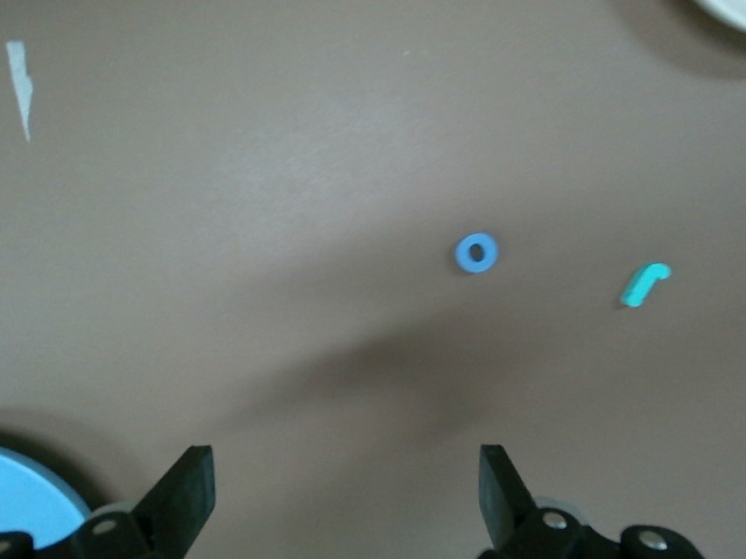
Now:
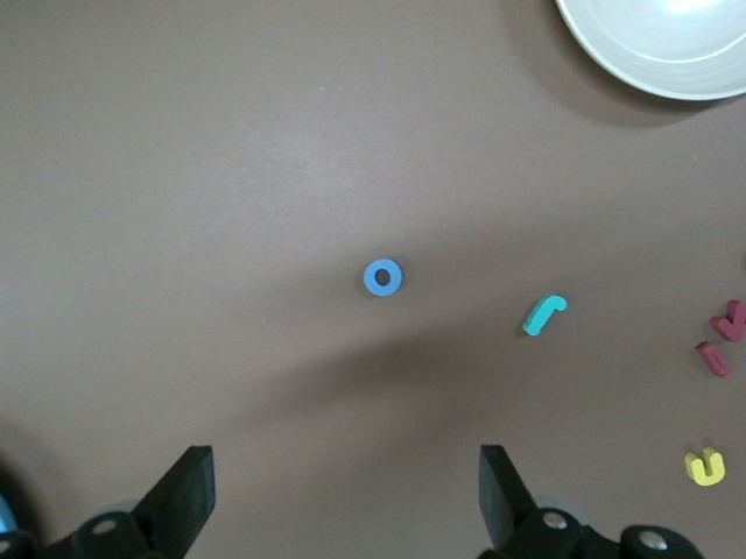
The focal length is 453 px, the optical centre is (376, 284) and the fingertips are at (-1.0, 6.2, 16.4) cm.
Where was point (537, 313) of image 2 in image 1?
[638, 283]
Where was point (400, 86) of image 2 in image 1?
[488, 48]
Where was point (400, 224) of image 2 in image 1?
[493, 195]
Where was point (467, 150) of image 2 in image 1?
[561, 114]
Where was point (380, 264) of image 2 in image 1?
[474, 239]
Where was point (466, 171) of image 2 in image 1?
[560, 136]
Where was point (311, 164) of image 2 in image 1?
[396, 136]
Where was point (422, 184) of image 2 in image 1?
[514, 152]
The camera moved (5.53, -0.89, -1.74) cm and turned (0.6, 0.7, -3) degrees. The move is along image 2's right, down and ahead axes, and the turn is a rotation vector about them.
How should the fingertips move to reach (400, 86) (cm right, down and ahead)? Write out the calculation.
Match in image 1: (488, 48)
Lens distortion: small
Without the rotation = (488, 48) rotated by (-0.6, -0.7, 3) degrees = (494, 61)
Disparity in x = 494 − 400 = 94 px
Pixels from centre = 494 − 376 = 118 px
Depth = (focal length × move right − pixels from centre × move ahead) / disparity = (453 × 5.53 − 118 × (-1.74)) / 94 = (2505.09 − (-205.32)) / 94 = 2710.41 / 94 = 28.8 cm
Right of the camera = (x − centre x) × depth / focal length = (400 − 376) × 28.8 / 453 = 1.5 cm
Down from the camera = (y − centre y) × depth / focal length = (86 − 284) × 28.8 / 453 = -12.6 cm
From the fingertips = (right, down, depth) − fingertips = (1.5, -12.6, 28.8) − (-1.0, 6.2, 16.4) = (2.5, -18.8, 12.4) cm
Would closing now pinch that exact spot? no
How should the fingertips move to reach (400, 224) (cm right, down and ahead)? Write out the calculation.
Match in image 1: (493, 195)
Lens distortion: small
Without the rotation = (493, 195) rotated by (-0.6, -0.7, 3) degrees = (491, 206)
Disparity in x = 491 − 400 = 91 px
Pixels from centre = 491 − 376 = 115 px
Depth = (focal length × move right − pixels from centre × move ahead) / disparity = (453 × 5.53 − 115 × (-1.74)) / 91 = (2505.09 − (-200.1)) / 91 = 2705.19 / 91 = 29.7 cm
Right of the camera = (x − centre x) × depth / focal length = (400 − 376) × 29.7 / 453 = 1.6 cm
Down from the camera = (y − centre y) × depth / focal length = (224 − 284) × 29.7 / 453 = -3.9 cm
From the fingertips = (right, down, depth) − fingertips = (1.6, -3.9, 29.7) − (-1.0, 6.2, 16.4) = (2.6, -10.1, 13.3) cm
Would closing now pinch that exact spot? no
